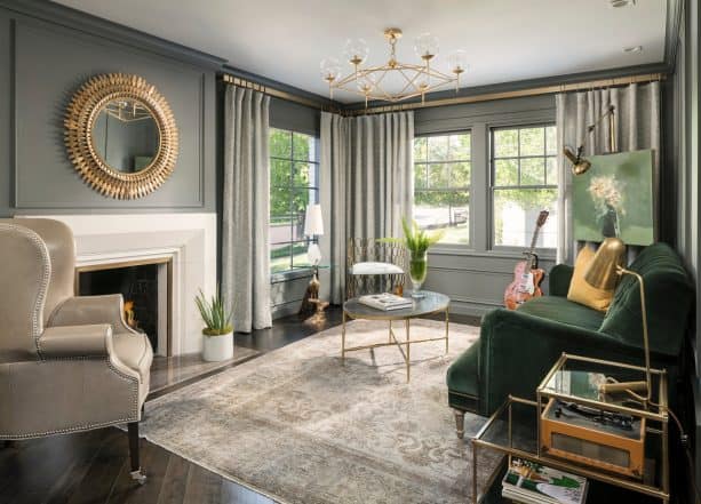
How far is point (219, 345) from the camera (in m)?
3.88
